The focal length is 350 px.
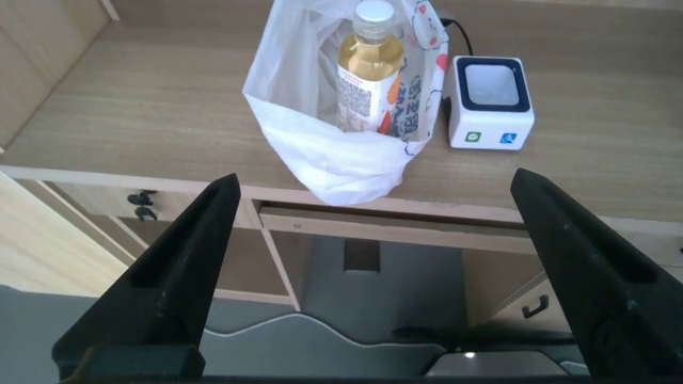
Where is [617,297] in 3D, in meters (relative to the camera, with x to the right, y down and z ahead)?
(0.062, 0.022, 0.078)

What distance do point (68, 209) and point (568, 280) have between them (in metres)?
0.68

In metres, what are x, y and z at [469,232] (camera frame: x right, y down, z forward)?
(0.185, 0.048, 0.504)

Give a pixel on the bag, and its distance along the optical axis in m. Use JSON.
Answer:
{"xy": [331, 149], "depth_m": 0.360}

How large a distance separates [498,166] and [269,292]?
701mm

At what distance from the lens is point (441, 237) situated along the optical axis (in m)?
0.53

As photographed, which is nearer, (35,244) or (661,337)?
(661,337)

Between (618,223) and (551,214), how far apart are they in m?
0.41

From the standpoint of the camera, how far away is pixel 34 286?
989mm

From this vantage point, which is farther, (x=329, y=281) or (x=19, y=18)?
(x=329, y=281)

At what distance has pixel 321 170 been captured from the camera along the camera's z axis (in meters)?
0.37

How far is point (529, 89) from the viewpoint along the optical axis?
0.53 meters

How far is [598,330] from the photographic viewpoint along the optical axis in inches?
3.33

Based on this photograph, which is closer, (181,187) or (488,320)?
(181,187)

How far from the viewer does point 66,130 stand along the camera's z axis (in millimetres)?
464

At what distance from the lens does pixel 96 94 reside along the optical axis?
0.50 meters

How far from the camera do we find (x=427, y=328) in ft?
3.29

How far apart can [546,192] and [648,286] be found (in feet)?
0.13
